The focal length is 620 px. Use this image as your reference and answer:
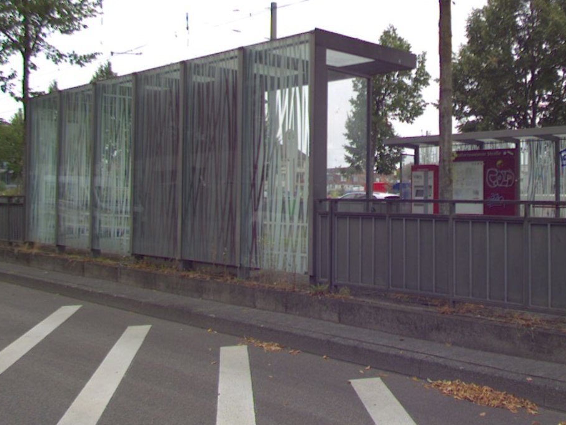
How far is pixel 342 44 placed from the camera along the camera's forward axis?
6747 mm

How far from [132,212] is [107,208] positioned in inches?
33.9

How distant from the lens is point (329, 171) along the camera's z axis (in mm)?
6574

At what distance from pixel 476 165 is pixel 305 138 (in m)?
13.0

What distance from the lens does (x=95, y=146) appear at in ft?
32.9

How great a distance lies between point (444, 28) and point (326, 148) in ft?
5.66

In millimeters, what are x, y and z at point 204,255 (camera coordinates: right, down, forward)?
(-972, 529, 8124)

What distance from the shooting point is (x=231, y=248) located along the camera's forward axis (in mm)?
7740

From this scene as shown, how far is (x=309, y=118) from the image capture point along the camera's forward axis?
255 inches

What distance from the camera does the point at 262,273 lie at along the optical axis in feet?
23.9

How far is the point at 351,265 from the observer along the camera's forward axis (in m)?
6.19

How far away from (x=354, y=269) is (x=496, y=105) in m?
30.1

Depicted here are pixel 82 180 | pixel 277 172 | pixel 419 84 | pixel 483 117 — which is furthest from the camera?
pixel 483 117

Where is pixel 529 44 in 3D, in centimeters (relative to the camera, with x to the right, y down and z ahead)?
(1127, -744, 2726)

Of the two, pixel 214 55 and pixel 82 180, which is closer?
pixel 214 55

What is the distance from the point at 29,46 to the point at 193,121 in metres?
6.27

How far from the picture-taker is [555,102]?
27523 millimetres

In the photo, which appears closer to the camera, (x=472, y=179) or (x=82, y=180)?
(x=82, y=180)

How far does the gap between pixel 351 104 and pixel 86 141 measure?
1152 centimetres

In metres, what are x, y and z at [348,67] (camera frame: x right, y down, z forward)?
(0.88, -1.90, 8.33)

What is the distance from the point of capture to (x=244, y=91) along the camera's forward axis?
7423 mm

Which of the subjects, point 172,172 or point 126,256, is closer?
point 172,172

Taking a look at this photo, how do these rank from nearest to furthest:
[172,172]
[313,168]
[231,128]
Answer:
[313,168], [231,128], [172,172]
